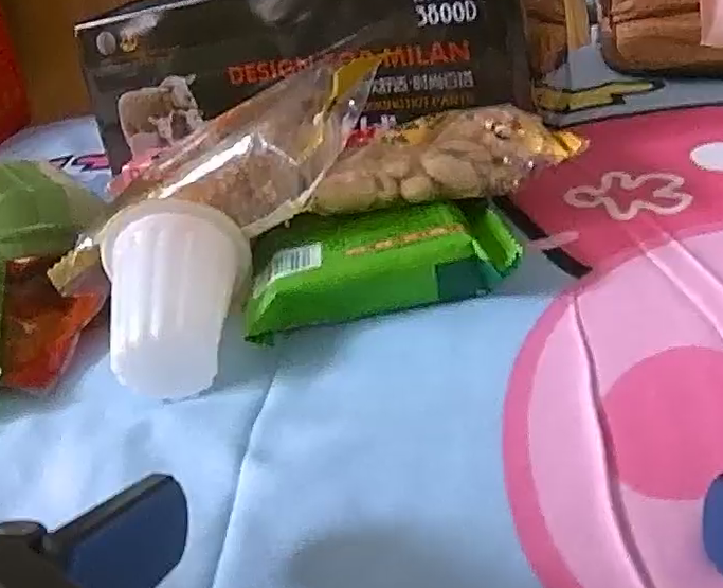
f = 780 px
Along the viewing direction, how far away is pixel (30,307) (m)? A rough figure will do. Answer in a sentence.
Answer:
The camera is 0.25 m from pixel (30,307).
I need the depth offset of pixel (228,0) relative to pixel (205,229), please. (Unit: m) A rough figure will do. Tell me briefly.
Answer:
Approximately 0.07 m.
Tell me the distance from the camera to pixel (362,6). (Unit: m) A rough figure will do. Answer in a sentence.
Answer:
The depth is 0.27 m.
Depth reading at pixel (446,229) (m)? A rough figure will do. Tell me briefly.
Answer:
0.22 m from the camera.
